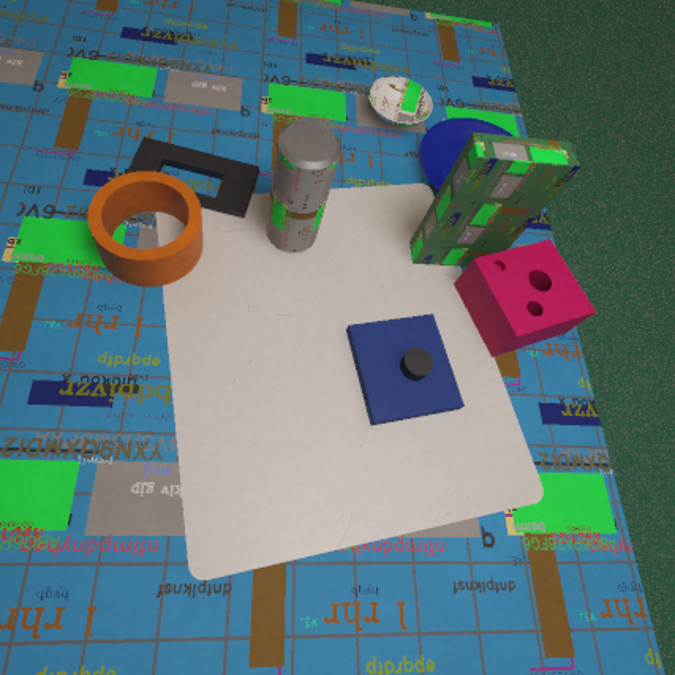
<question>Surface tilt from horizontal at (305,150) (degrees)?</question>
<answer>1</answer>
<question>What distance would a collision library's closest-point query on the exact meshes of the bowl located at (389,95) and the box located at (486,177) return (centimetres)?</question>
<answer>15.2</answer>
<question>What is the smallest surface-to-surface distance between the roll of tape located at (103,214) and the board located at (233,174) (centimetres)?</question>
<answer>0.6</answer>
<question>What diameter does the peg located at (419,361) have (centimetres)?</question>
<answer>2.7</answer>
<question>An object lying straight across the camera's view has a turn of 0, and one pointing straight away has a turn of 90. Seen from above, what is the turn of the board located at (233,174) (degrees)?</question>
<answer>10</answer>
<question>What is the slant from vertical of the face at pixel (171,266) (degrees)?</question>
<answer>0</answer>
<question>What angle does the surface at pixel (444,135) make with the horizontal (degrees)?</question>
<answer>20</answer>
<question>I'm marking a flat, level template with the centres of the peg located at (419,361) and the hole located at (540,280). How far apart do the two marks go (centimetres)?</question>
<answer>14.6</answer>
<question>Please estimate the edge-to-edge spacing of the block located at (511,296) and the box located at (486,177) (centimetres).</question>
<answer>0.6</answer>
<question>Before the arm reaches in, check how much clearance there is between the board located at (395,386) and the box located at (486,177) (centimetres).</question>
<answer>6.4</answer>
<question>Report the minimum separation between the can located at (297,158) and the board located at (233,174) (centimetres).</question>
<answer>2.4</answer>
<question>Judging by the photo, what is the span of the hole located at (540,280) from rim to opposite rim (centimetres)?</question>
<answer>2.4</answer>
